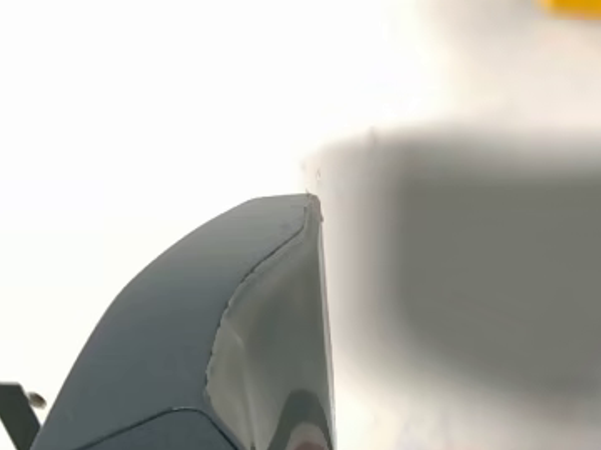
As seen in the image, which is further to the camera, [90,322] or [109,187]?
[90,322]

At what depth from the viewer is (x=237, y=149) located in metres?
0.206

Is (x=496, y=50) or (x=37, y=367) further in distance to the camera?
(x=37, y=367)

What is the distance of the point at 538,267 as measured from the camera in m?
0.203

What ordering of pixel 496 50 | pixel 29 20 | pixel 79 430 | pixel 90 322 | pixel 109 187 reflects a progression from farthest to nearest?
pixel 90 322 > pixel 109 187 > pixel 29 20 > pixel 496 50 > pixel 79 430

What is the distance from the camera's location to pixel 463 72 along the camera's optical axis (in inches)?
7.14

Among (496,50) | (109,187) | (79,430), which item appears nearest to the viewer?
(79,430)

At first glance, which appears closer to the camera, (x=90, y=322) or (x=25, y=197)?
(x=25, y=197)

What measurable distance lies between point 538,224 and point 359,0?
3.31 inches

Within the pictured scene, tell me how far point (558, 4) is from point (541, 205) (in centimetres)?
7.6

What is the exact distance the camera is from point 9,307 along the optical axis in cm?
25.6

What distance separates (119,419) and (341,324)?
6.23 inches

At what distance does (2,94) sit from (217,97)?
0.073 m

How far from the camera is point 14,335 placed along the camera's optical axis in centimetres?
26.3

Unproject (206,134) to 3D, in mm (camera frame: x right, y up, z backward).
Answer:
(-29, 28, -205)

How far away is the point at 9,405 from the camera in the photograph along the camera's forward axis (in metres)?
0.283

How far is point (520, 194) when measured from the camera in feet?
0.635

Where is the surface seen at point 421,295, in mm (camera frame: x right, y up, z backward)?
(40, -24, -216)

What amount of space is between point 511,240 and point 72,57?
146 mm

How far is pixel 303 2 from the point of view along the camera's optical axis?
0.182 meters

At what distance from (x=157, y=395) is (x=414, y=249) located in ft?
0.470

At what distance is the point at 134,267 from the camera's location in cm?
23.5

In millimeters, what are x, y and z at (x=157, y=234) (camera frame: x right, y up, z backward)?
(-49, -3, -226)
